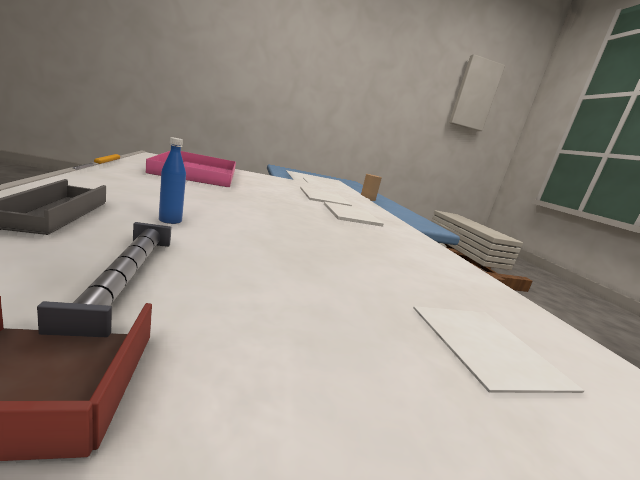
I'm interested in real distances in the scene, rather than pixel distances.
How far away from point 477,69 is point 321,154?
106.33 inches

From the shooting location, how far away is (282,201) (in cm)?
135.3

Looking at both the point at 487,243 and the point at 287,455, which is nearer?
the point at 287,455

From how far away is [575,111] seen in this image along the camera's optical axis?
453.0 cm

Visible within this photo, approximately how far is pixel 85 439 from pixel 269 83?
4.85 meters

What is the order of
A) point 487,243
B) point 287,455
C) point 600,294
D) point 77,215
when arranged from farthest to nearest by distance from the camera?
point 600,294 → point 487,243 → point 77,215 → point 287,455

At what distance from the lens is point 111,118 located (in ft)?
13.75

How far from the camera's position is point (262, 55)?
4309 millimetres

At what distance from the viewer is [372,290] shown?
0.68 metres

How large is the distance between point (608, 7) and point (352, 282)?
6.37 metres

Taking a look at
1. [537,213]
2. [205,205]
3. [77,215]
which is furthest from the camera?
[537,213]

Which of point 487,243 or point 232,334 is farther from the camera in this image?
point 487,243

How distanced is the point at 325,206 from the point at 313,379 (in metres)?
1.11

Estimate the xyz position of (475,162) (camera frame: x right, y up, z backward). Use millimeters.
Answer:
(2734, 1363, -5535)

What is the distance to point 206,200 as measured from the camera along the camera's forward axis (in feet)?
3.60

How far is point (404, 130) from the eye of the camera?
507.6 cm

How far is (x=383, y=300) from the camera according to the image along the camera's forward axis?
2.115 feet

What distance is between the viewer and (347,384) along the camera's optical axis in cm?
39.5

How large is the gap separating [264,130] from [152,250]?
14.270 ft

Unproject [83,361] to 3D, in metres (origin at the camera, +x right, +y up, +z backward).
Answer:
(-0.251, -0.129, -0.335)

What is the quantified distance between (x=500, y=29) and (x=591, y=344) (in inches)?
231.35

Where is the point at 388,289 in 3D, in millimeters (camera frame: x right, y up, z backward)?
(153, -111, -703)

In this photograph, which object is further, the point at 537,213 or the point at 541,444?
the point at 537,213
